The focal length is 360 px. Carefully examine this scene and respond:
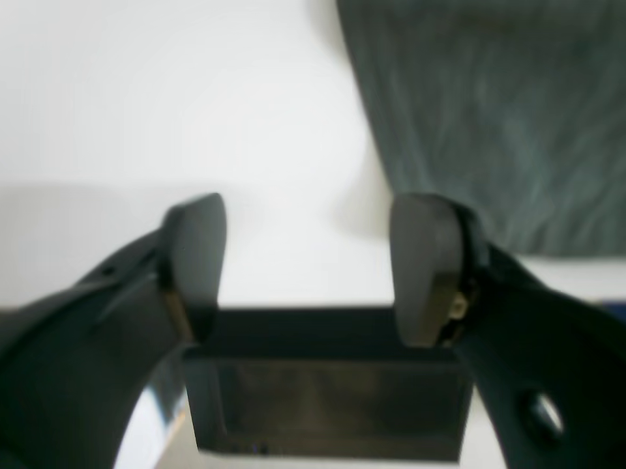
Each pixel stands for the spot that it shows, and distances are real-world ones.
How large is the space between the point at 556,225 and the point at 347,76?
11.0 centimetres

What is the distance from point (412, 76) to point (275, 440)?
0.664 m

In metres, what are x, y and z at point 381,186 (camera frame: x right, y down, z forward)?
(0.030, -0.021, 0.153)

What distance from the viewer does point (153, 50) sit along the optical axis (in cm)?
14.1

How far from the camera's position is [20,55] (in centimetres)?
14.6

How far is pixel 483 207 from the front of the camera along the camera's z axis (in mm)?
153

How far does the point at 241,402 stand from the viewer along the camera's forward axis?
0.604m

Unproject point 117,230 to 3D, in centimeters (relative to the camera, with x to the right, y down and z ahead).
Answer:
(-9.5, -0.2, 17.3)

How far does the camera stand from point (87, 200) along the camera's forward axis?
16.8cm

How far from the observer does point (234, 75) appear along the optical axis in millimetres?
141

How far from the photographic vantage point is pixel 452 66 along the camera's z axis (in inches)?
5.30

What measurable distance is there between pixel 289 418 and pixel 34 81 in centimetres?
59.9

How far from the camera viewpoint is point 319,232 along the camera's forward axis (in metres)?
0.164

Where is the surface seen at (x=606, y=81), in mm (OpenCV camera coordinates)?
(111, -58, 132)

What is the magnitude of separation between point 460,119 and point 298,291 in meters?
0.105

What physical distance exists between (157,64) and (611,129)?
18.3cm

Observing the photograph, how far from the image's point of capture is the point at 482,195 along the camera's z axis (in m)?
0.151

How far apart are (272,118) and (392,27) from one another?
0.057 m

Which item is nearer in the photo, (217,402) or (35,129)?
(35,129)

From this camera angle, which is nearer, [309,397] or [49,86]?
[49,86]
